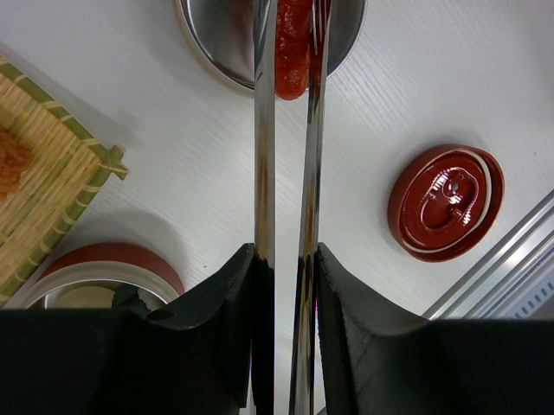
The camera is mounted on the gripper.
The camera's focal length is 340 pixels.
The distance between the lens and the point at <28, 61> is 211 mm.
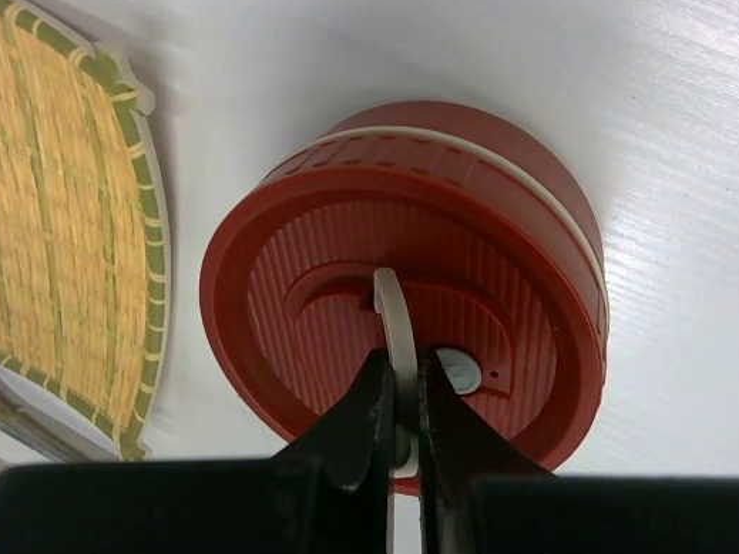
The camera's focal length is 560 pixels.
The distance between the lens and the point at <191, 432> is 318 mm.
